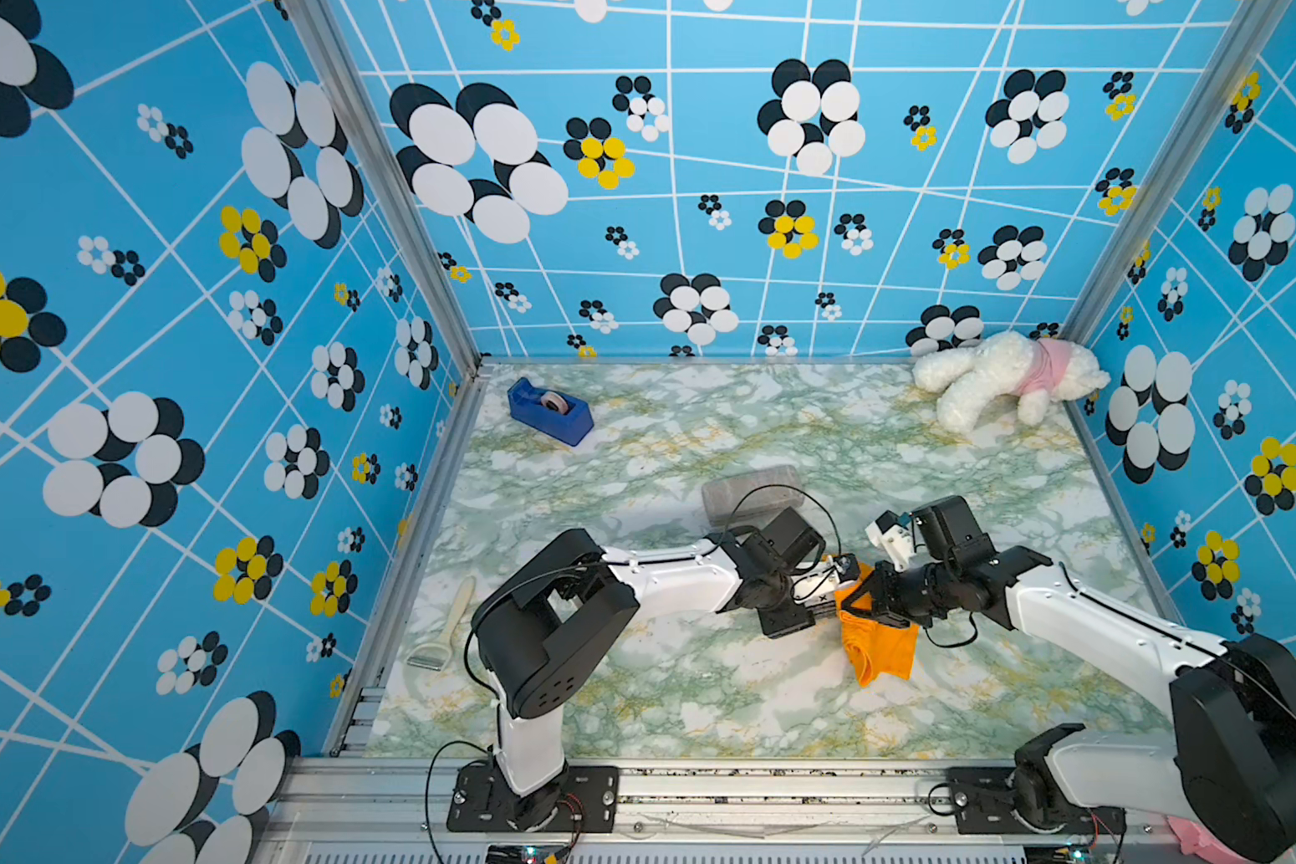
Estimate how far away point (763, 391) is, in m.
1.187
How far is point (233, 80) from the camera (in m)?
0.687
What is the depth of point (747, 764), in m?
0.789
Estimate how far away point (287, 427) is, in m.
0.767
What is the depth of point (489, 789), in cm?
75.5
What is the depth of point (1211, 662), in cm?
45.4
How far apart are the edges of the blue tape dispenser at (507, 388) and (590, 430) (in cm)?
16.5
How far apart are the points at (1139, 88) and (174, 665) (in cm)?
136.0
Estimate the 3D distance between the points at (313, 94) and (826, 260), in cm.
79.0
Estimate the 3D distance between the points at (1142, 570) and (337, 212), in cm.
133.4
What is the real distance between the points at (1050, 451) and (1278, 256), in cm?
42.9
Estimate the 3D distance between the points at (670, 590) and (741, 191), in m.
0.694
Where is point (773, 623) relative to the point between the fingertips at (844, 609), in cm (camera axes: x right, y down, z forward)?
-10.0, 0.8, -3.4
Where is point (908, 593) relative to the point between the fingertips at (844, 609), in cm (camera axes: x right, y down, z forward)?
6.2, -4.8, -9.0
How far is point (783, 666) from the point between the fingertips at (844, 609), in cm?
11.9
